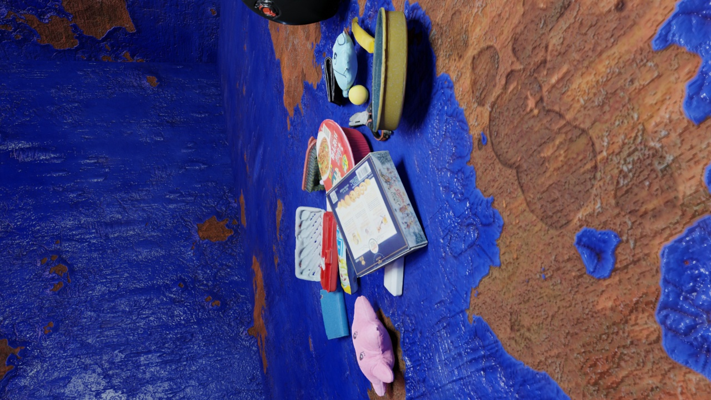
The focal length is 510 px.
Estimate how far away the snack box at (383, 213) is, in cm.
93.4
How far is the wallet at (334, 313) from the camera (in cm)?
132.8
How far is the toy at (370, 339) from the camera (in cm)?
103.2
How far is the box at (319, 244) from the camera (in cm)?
129.3
